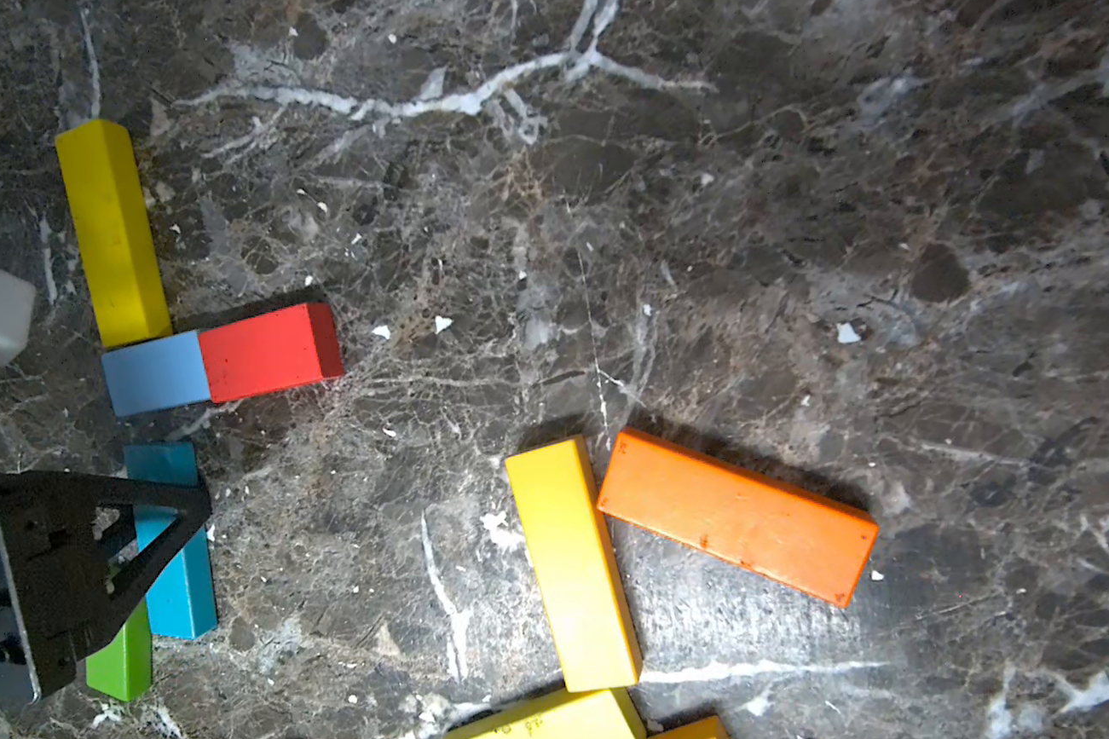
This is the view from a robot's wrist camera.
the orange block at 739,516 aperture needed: 3.0 cm.
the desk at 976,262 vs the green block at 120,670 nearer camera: The desk.
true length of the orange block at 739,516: 8.8 cm.
